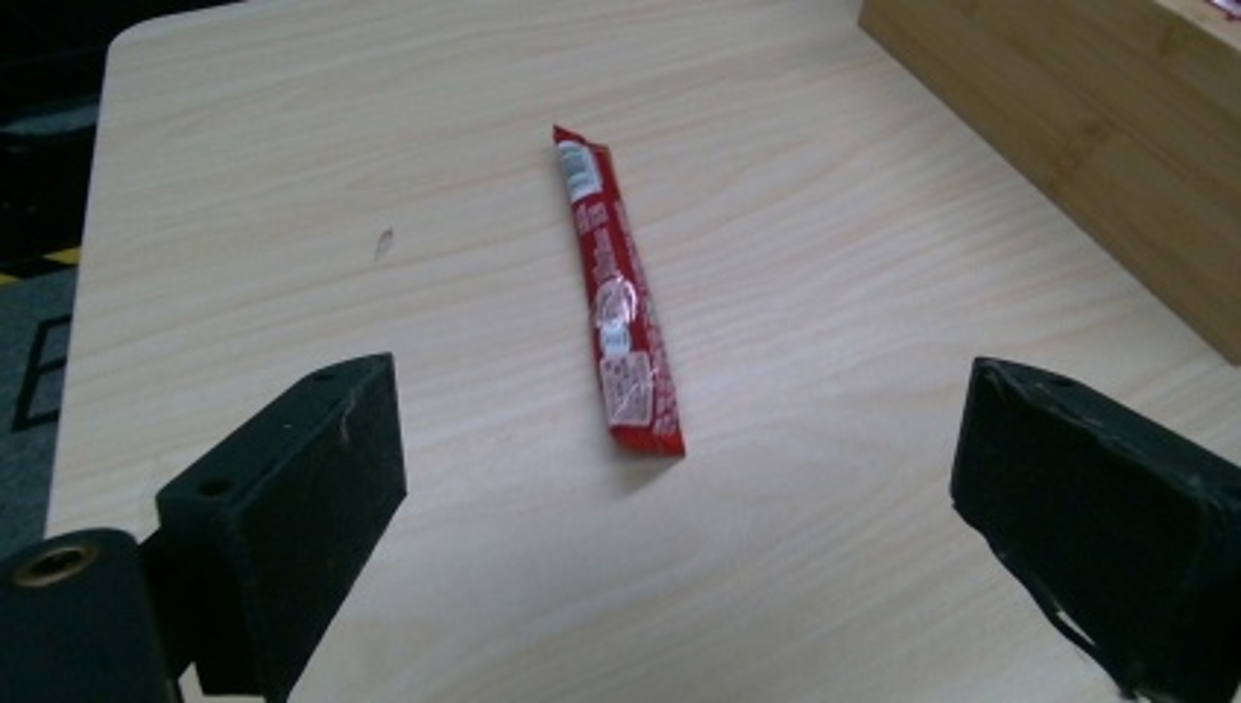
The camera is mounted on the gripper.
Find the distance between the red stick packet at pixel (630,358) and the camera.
Around 19.8 cm.

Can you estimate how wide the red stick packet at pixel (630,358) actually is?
Maybe 2.0 cm.

